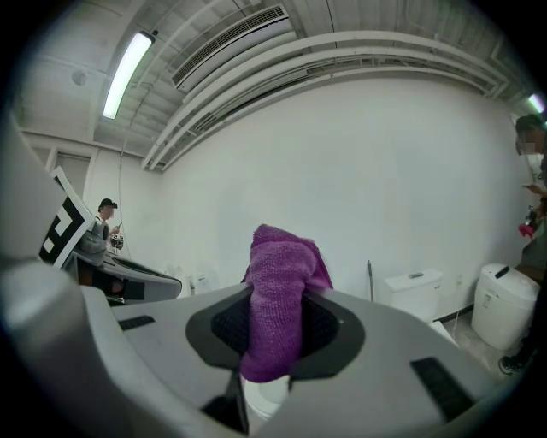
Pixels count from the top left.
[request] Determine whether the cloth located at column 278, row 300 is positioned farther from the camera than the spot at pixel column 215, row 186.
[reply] no
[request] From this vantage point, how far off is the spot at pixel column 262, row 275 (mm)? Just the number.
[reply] 84
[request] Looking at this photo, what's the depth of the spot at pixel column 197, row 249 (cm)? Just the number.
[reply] 164.2
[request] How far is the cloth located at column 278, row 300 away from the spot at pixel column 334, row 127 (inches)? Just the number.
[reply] 54.2
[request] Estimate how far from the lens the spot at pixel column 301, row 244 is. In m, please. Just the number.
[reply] 0.097
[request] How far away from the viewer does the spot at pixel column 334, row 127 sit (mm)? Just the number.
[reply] 973
